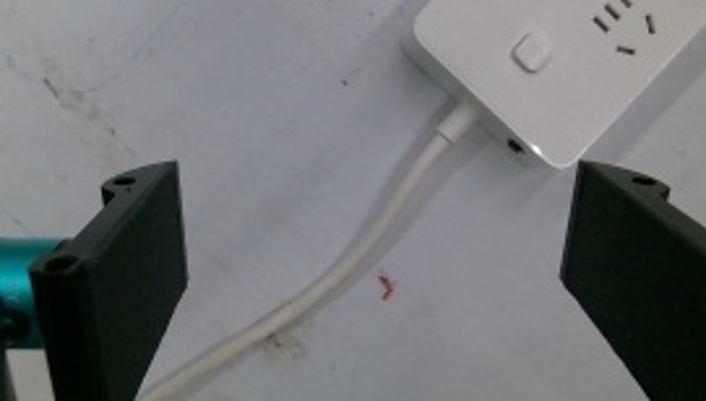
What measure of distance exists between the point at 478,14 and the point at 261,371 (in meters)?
0.18

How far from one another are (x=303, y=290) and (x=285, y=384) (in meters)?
0.04

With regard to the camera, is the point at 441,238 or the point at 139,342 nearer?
the point at 139,342

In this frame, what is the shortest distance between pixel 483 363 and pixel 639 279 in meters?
0.18

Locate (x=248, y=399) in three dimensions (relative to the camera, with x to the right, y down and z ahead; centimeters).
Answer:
(-4.7, 9.0, 25.3)

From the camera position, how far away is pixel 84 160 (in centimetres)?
24.1

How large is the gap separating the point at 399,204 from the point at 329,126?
0.05 meters

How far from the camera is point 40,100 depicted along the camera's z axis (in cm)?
23.8

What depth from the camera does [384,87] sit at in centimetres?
24.7

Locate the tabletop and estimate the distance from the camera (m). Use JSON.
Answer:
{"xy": [37, 24], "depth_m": 0.235}

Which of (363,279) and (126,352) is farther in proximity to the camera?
(363,279)

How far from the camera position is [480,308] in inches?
10.10

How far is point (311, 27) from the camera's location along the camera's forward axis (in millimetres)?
243

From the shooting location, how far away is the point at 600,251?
105mm

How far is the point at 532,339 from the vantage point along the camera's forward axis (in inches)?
10.20

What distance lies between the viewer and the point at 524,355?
0.852ft

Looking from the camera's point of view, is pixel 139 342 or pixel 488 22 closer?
pixel 139 342

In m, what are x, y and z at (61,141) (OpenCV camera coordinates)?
(-0.128, -0.026, 0.240)
